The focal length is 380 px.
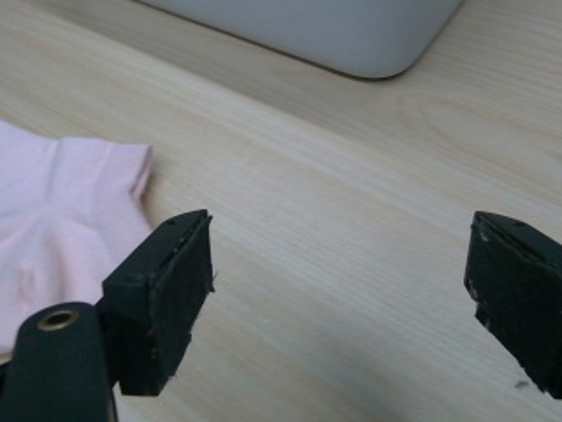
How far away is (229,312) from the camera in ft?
0.503

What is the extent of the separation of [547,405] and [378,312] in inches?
2.51

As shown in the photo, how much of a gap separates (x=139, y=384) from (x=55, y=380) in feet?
0.065

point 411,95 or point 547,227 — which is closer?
point 547,227

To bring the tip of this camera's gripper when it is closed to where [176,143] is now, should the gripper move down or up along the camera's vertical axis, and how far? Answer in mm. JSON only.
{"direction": "up", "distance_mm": 42}

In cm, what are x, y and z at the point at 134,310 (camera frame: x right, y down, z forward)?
(-2.5, 1.7, 6.7)

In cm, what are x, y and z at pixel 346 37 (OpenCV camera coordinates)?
(3.5, -9.1, 19.7)

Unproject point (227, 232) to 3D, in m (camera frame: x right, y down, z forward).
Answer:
(-0.024, 0.010, 0.173)

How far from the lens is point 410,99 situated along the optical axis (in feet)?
0.693

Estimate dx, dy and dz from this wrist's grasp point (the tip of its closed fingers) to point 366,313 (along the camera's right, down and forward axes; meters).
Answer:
(0.017, 0.034, 0.036)

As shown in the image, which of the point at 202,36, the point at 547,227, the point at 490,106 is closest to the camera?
the point at 547,227

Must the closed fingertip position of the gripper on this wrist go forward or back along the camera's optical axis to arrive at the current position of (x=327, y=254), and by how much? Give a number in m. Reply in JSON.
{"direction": "forward", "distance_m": 0.051}

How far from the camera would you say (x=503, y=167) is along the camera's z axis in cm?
18.0

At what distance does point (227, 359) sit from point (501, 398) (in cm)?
9.8

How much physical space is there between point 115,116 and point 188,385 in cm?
15.5

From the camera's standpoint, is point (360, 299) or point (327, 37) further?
point (327, 37)

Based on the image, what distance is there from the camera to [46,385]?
52 millimetres

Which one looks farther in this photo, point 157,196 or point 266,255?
point 157,196

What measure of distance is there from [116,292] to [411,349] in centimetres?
11.2

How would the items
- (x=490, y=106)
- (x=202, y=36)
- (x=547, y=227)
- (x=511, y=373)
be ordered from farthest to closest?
(x=202, y=36), (x=490, y=106), (x=547, y=227), (x=511, y=373)

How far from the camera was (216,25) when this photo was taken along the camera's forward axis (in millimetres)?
255

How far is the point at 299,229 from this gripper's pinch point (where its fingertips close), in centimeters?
6.0

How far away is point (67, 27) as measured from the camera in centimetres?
28.0

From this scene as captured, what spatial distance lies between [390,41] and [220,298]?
0.149 meters

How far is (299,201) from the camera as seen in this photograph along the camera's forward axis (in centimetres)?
17.9

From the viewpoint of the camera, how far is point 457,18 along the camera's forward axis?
251 mm

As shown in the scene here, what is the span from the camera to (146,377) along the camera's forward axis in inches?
2.73
